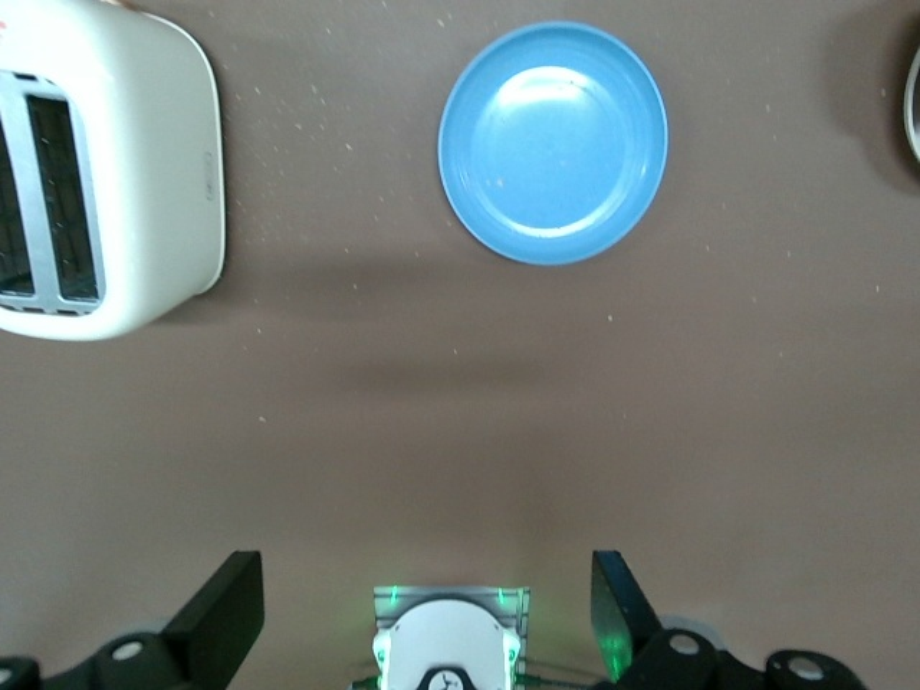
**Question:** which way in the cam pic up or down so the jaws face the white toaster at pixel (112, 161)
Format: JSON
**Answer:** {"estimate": "up"}

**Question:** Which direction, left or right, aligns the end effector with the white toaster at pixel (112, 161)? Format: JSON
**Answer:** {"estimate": "left"}

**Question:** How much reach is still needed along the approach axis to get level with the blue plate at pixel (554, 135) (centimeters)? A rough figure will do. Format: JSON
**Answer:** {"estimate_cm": 35}

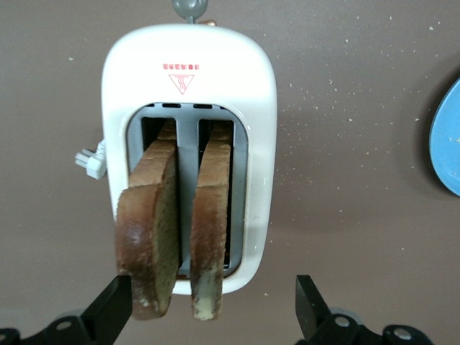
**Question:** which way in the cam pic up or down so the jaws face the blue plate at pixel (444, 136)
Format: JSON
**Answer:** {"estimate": "up"}

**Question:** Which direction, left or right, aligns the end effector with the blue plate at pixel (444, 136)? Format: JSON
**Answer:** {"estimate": "right"}

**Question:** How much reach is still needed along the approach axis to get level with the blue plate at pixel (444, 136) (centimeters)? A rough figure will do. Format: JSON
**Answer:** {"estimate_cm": 19}

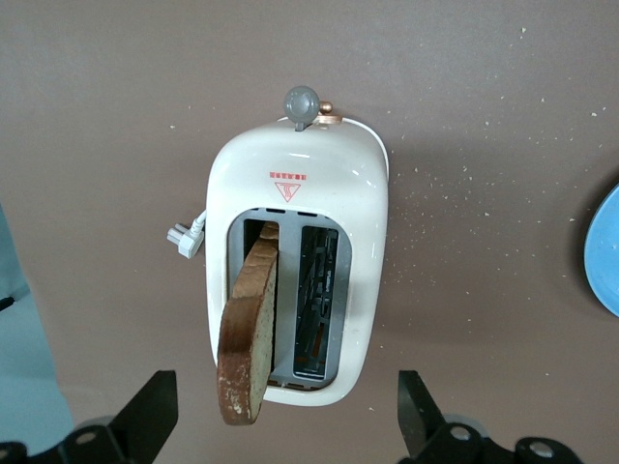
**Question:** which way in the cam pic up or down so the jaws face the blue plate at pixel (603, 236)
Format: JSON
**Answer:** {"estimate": "up"}

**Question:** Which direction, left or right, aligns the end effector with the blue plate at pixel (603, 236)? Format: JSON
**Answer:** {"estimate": "right"}

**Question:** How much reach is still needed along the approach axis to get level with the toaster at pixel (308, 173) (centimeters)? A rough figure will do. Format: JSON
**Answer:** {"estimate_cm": 8}

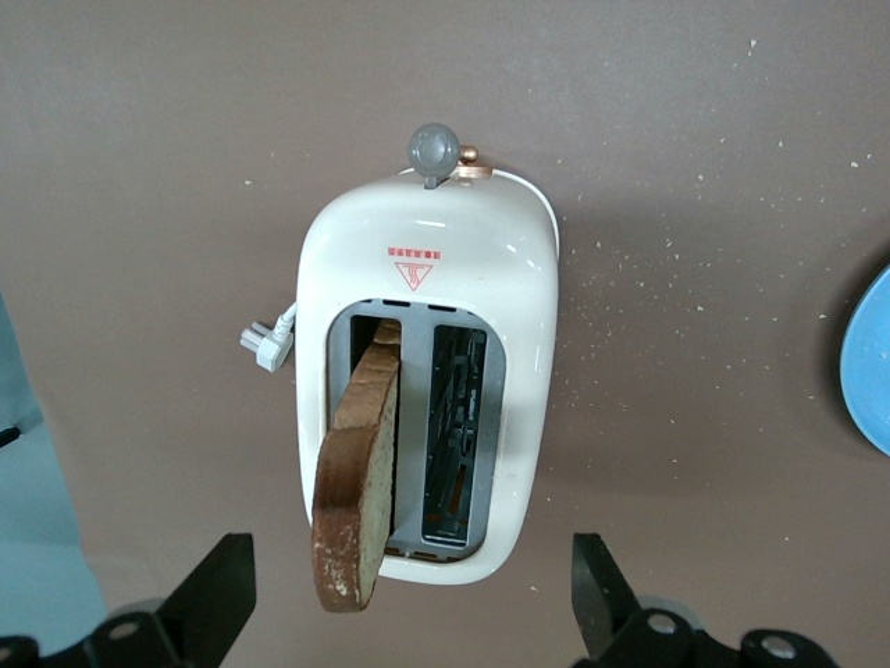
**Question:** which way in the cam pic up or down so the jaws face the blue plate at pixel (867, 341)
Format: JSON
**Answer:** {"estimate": "up"}

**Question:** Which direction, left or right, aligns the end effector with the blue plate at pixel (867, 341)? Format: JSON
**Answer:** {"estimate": "right"}

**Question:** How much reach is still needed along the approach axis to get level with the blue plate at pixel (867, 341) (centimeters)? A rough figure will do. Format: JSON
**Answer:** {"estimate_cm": 21}

